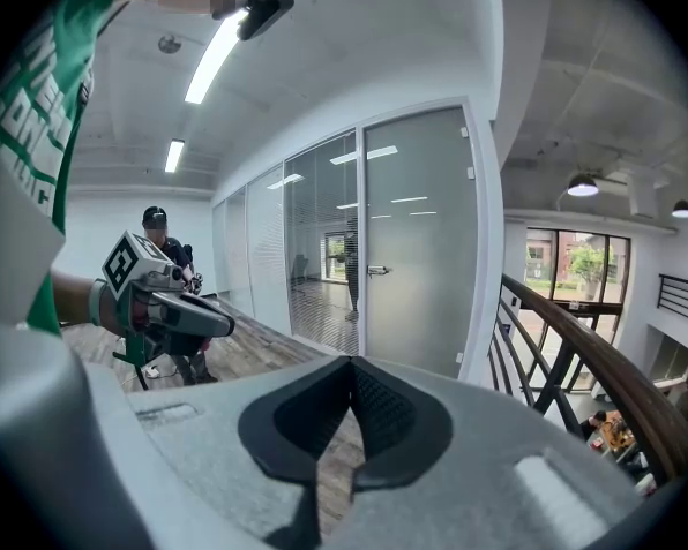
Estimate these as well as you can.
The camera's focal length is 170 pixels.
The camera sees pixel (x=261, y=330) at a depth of 257 centimetres.
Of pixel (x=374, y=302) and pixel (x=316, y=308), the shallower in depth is pixel (x=374, y=302).
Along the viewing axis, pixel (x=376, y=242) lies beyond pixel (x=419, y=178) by 30 centimetres.
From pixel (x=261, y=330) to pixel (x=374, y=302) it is 197 centimetres.
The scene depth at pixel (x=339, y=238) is 164 centimetres.
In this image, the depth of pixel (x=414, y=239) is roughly 128 centimetres.
